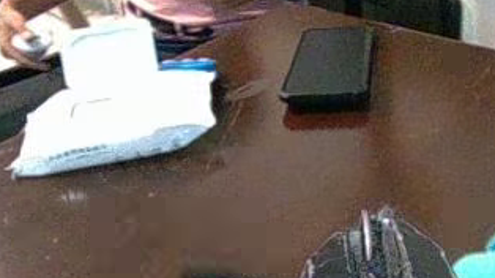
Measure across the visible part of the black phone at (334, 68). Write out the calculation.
Real size ≈ 7.4 cm
Opposite edges: (290, 68), (371, 68)
Size in pixels = 371 − 290 = 81 px
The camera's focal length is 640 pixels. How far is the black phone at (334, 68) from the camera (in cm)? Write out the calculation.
Depth = focal length × real size / size in pixels = 640 × 7.4 / 81 = 58.5 cm
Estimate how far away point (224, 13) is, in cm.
102.4
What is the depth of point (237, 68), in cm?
63.6
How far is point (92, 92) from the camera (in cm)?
55.4
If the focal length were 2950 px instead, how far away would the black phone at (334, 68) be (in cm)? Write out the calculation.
Depth = focal length × real size / size in pixels = 2950 × 7.4 / 81 = 269.5 cm
